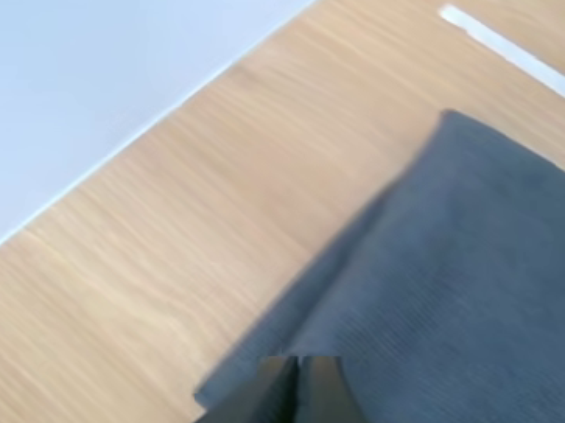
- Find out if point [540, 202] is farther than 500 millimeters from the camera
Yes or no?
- No.
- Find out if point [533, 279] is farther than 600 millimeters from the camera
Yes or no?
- No.
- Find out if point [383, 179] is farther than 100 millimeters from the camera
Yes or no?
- Yes.
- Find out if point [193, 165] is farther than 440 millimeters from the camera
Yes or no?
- No.
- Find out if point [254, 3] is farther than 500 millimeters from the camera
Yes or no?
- No.
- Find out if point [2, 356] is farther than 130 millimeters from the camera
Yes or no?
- Yes.
